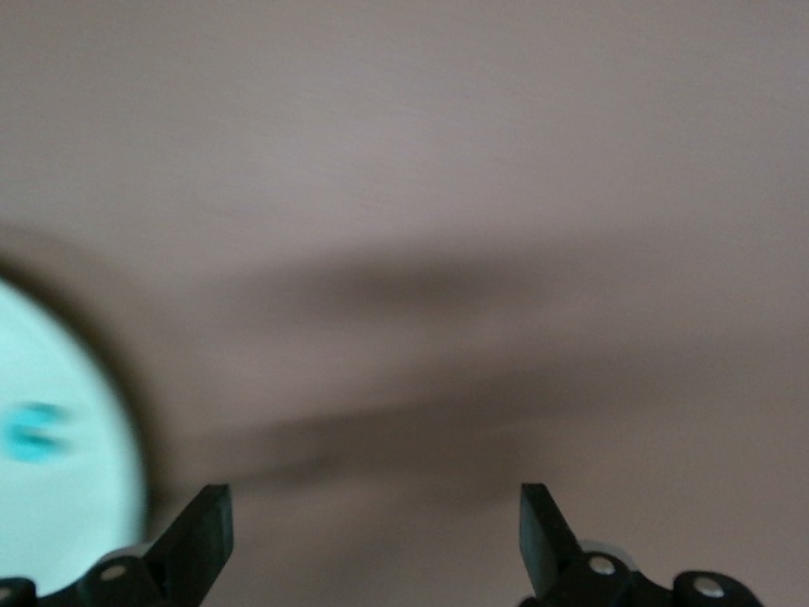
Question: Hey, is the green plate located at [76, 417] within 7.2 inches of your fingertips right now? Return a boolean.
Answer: True

